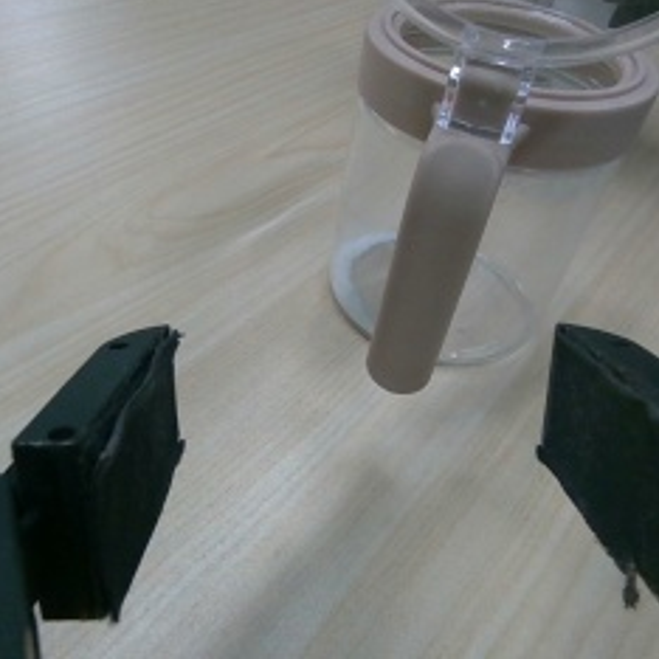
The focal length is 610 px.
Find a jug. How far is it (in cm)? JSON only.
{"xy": [508, 85], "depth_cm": 12.4}
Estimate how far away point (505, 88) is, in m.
0.12
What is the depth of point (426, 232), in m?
0.13
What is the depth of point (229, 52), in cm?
37.5
